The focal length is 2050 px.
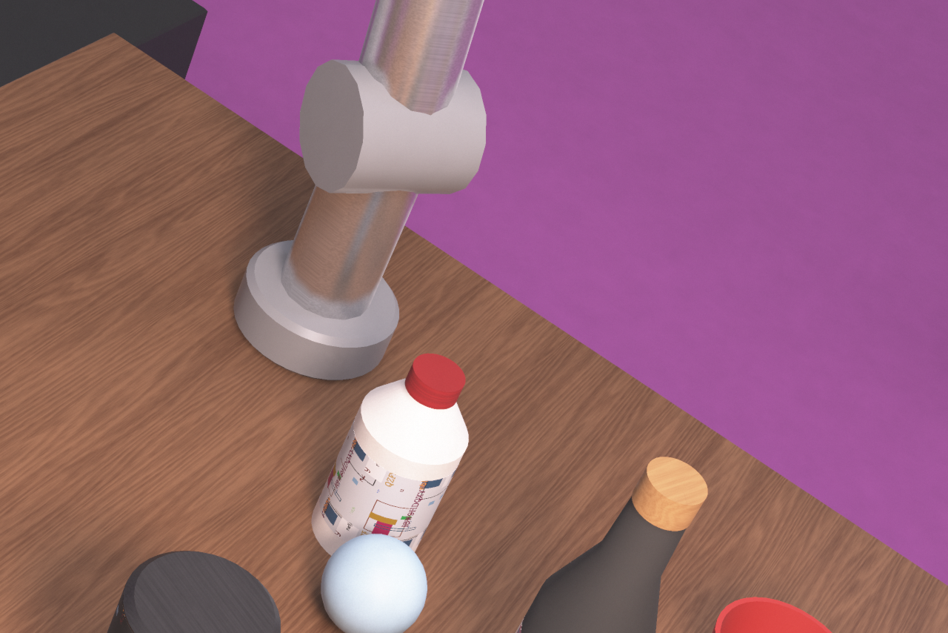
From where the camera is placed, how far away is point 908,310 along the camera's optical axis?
3415 millimetres

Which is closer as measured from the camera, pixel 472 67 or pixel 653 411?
pixel 653 411

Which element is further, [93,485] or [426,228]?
[426,228]

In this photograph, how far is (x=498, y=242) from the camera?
3125 millimetres

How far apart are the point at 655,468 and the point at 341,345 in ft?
1.169

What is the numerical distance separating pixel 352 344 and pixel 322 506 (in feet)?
0.433

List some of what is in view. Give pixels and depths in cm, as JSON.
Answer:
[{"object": "bottle", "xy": [395, 458], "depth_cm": 109.4}]

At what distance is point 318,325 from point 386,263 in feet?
0.182

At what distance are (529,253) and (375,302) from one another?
6.111ft

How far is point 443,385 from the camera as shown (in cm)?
108.9

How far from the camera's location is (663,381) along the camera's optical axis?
3.007m

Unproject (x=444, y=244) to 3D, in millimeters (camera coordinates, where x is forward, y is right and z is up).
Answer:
(3069, -45, 108)

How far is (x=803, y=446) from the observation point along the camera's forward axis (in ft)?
9.873

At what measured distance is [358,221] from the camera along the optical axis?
1.204 metres

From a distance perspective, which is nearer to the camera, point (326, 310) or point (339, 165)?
point (339, 165)

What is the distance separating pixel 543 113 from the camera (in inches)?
136.62

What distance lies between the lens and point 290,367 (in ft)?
4.088

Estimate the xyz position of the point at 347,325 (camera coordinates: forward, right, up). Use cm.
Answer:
(124.9, -7.7, -0.6)
